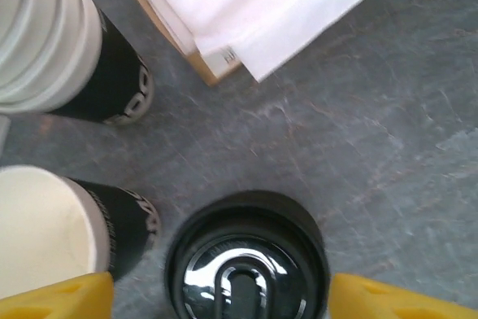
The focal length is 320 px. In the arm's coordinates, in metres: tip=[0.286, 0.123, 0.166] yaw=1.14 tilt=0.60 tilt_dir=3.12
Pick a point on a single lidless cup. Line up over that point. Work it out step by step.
Single lidless cup: pixel (27, 229)
Where the gripper would land: (255, 253)
Offset right in the picture ≈ -0.142 m
Offset up in the picture ≈ 0.006 m
Picture right, in the arm's axes = (cos(yaw), sin(yaw)) = (cos(1.14), sin(1.14)) = (0.418, 0.909)
Picture up, in the arm's axes = (-sin(yaw), cos(yaw)) = (-0.909, 0.418)
Move = offset right · picture right + offset up · picture up = -0.142 · (0.418, 0.909) + 0.006 · (-0.909, 0.418) = (-0.065, -0.127) m
Target = tip + move = (0.286, 0.123) + (-0.065, -0.127) = (0.221, -0.004) m
Distance to move = √((-0.065)² + (-0.127)²) = 0.143 m
Lined up before the move (within 0.02 m)? 0.143 ≥ 0.02, so no
